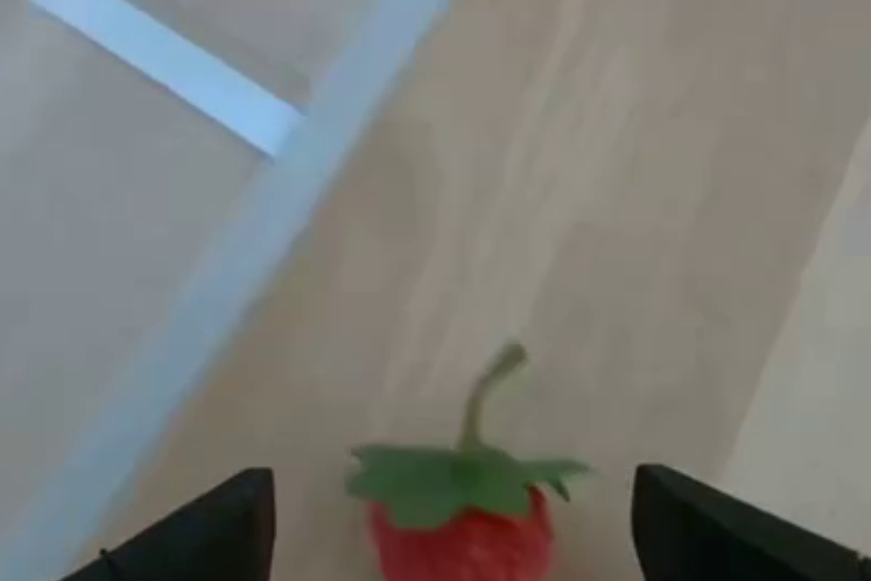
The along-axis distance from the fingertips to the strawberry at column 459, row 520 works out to 1.1 centimeters.
